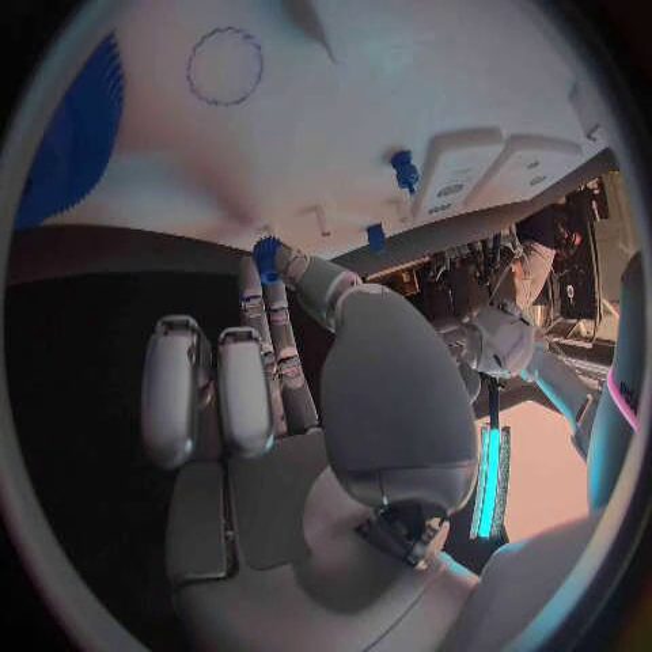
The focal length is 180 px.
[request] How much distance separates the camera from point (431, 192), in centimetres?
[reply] I'd estimate 12.3 cm.
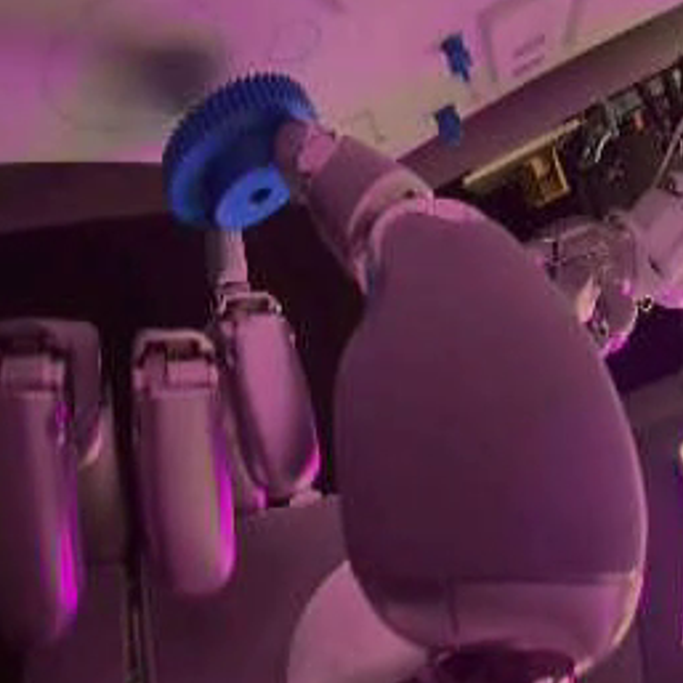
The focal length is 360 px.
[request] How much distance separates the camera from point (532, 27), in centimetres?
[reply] I'd estimate 16.4 cm.
